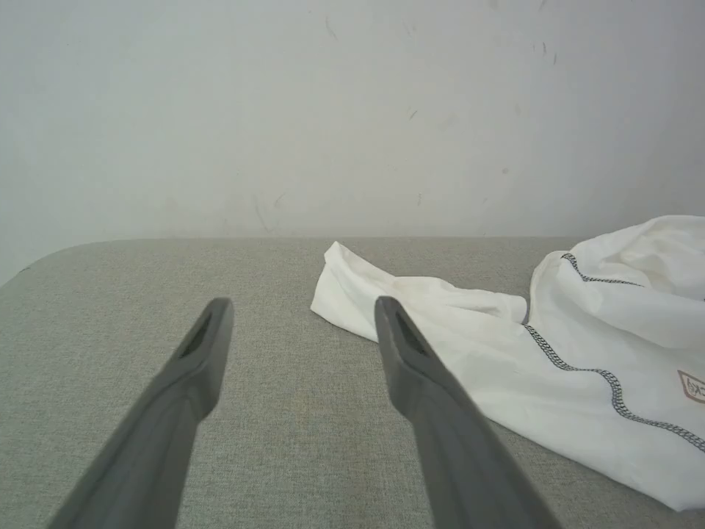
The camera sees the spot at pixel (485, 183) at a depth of 0.587 m.
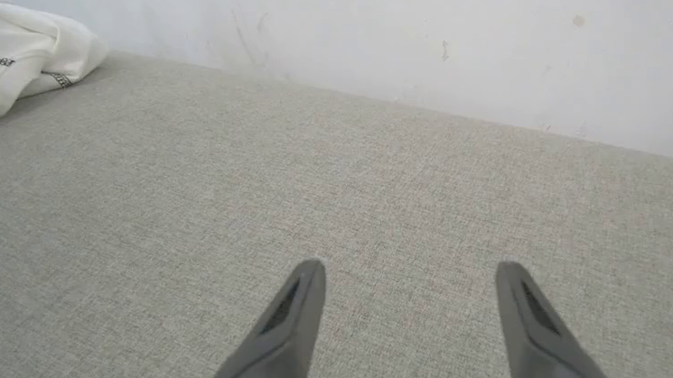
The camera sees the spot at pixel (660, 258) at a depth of 0.200 m.
